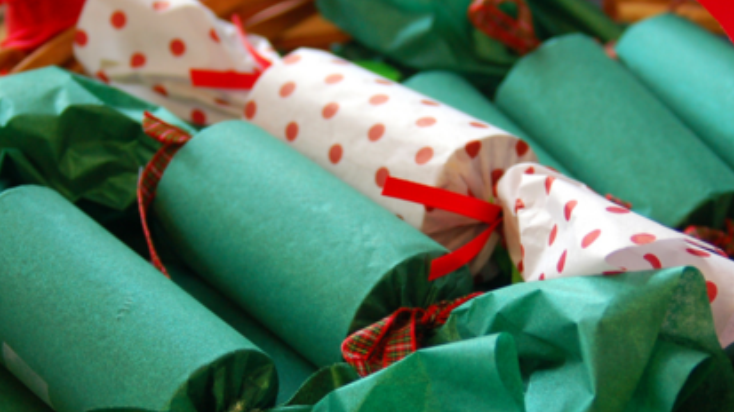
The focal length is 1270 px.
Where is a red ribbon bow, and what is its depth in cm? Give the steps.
Location: (157, 171)
Edges: (151, 263), (164, 121)
Apparent span = √((164 − 151)² + (263 − 121)²) = 143 px
Real span ≈ 4.3 cm
Distance = focal length × real span ÷ apparent span = 1270 × 4.3 ÷ 143 = 38.2 cm
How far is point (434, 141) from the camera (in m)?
0.368
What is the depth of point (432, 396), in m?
0.305
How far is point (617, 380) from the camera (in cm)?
29.4
